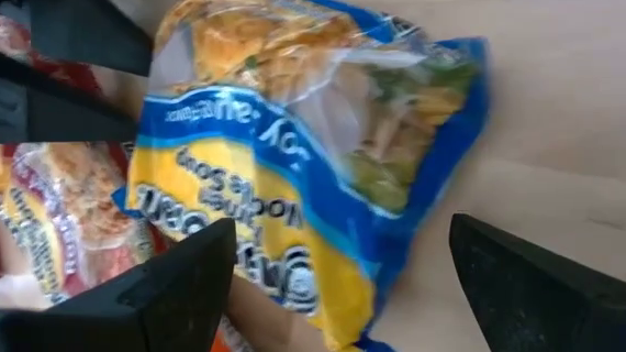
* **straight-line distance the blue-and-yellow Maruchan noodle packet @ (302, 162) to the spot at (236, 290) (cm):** 9.4
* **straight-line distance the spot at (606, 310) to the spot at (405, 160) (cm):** 5.6
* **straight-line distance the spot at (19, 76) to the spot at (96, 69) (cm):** 10.2
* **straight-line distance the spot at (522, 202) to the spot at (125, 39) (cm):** 17.9
